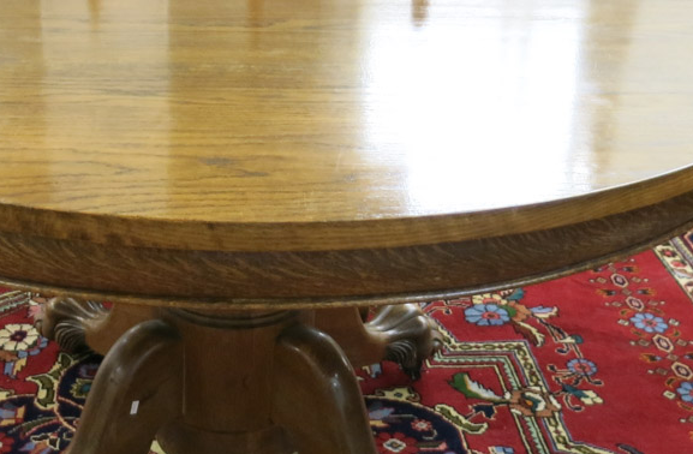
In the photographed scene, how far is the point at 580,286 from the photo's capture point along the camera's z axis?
2.21m

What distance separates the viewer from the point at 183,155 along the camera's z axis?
82 centimetres

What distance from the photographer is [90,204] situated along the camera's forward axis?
0.73 meters

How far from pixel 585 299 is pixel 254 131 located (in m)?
1.41

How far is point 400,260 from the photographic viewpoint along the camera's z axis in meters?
0.77

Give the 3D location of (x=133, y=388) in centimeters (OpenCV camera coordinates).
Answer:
(-27, 21, 136)

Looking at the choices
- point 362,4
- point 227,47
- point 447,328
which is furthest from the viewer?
point 447,328

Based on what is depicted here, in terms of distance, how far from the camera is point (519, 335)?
6.64ft

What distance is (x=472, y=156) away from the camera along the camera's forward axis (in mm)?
848

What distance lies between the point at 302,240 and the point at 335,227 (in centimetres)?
2

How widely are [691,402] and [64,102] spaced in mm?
1299

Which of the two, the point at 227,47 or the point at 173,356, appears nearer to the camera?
the point at 227,47

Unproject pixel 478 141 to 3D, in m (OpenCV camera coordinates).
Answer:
(0.10, -0.07, 0.88)

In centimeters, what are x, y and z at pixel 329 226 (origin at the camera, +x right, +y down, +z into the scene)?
(-1, 0, 73)

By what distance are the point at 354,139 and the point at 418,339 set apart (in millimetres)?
998

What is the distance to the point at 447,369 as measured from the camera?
1.91 metres

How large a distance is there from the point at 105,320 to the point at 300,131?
3.39 ft

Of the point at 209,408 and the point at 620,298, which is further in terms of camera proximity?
the point at 620,298

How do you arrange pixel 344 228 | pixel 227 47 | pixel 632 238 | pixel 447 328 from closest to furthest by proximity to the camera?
1. pixel 344 228
2. pixel 632 238
3. pixel 227 47
4. pixel 447 328

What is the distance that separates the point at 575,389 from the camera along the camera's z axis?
1.86 metres

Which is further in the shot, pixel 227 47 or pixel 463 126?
pixel 227 47

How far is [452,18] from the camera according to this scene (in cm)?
123

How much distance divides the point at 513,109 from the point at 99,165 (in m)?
0.37
